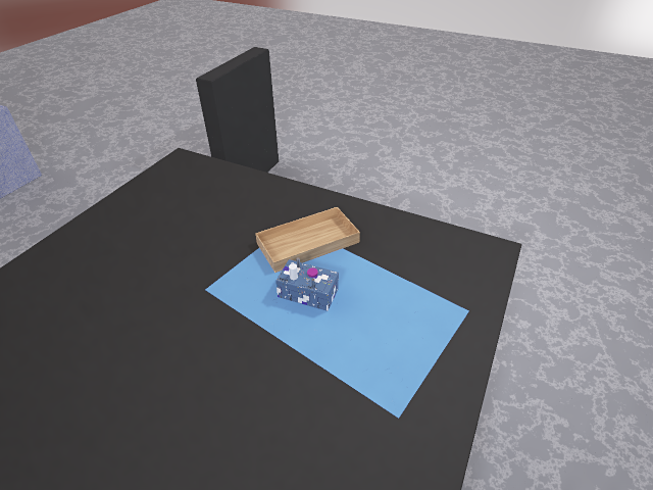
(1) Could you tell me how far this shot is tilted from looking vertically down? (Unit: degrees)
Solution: 48°
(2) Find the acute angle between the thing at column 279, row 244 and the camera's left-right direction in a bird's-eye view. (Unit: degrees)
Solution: 28°
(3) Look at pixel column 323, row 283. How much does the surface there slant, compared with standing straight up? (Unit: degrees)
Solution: 90°
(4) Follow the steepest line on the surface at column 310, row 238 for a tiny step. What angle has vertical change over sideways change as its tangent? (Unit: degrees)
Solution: 0°
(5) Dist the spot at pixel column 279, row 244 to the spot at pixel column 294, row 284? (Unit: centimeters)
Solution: 22 cm
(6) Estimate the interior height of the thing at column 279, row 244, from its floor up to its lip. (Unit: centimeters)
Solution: 3 cm
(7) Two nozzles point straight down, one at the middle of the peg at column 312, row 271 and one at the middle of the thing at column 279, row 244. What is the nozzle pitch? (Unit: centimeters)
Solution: 18 cm
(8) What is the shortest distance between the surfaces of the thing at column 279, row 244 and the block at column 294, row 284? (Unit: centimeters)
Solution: 3 cm
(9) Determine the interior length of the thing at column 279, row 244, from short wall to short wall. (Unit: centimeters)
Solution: 25 cm
